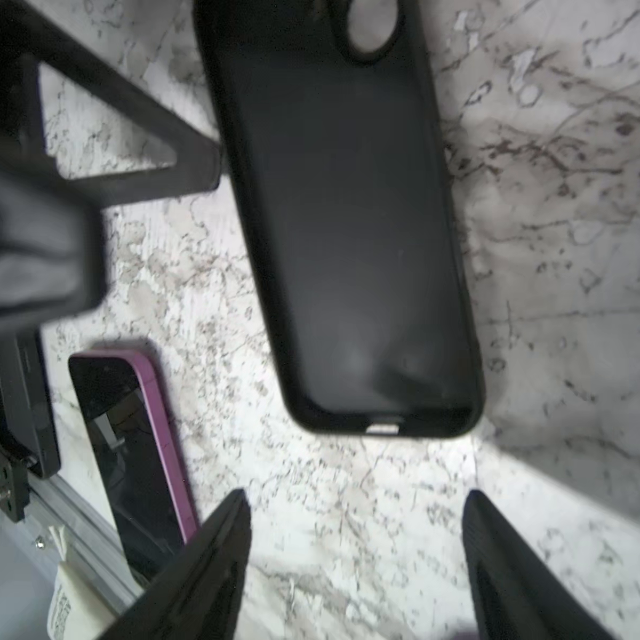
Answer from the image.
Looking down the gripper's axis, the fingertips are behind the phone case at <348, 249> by 2.2 inches.
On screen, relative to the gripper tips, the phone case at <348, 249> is higher.
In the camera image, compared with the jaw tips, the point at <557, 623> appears lower.
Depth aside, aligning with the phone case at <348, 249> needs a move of 0.1 inches to the left and 2.0 inches up.
